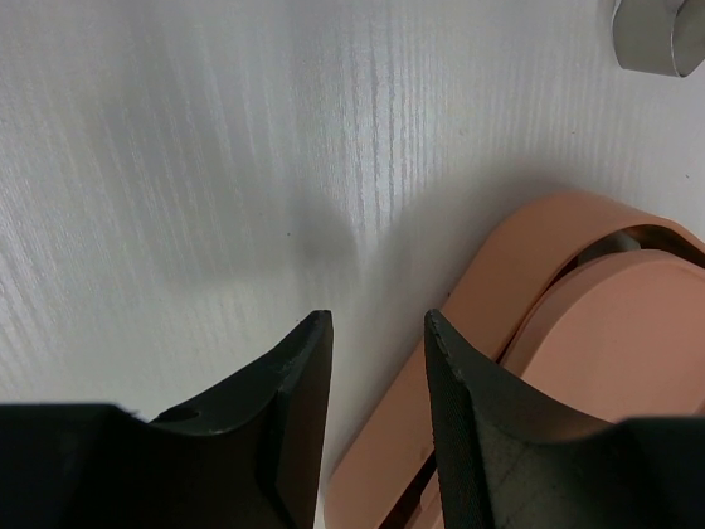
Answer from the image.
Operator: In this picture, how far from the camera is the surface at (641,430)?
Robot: Maybe 0.032 m.
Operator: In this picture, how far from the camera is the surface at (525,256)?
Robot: Maybe 0.163 m.
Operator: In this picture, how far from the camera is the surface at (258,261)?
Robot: Maybe 0.164 m.
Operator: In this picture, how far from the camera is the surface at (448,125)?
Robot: Maybe 0.163 m.
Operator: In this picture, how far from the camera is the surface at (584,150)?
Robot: Maybe 0.182 m.
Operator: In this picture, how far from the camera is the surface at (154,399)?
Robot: Maybe 0.174 m.
